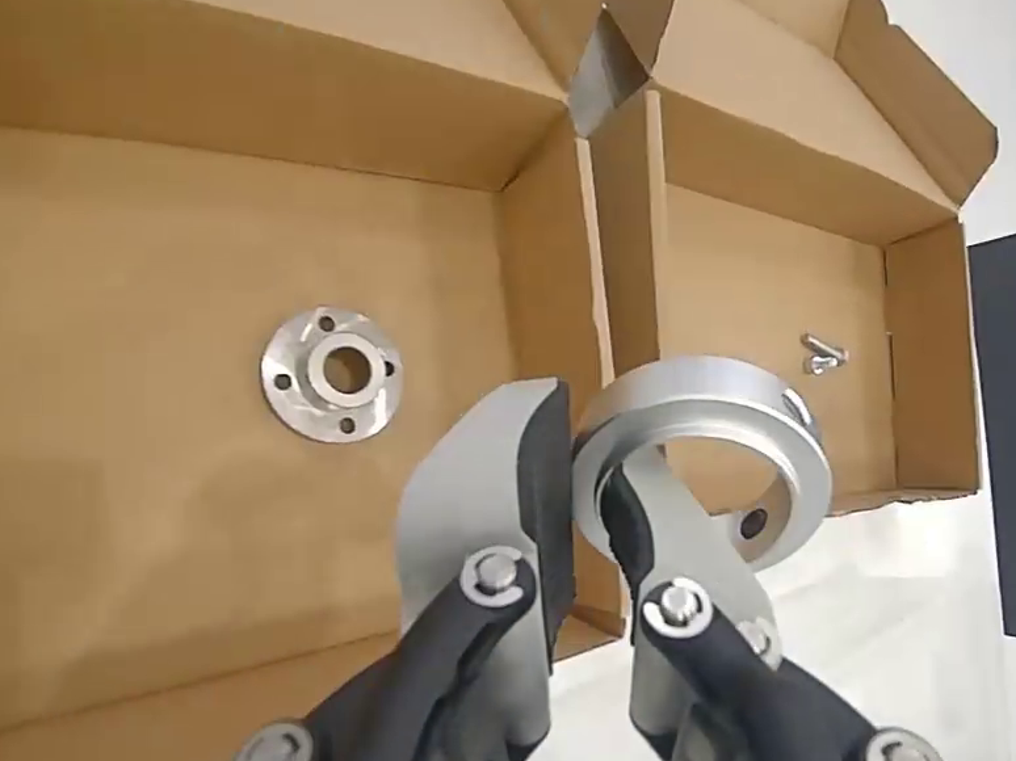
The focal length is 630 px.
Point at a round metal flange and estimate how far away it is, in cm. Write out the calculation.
Position in the image: (331, 371)
Opposite edges: (332, 308), (332, 442)
Apparent span = 442 - 308 = 134 px
Physical span ≈ 5.5 cm
Distance from the camera = focal length * physical span / apparent span = 630 * 5.5 / 134 = 25.9 cm
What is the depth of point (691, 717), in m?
0.084
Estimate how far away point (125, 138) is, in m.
0.219
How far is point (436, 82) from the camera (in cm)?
23.4
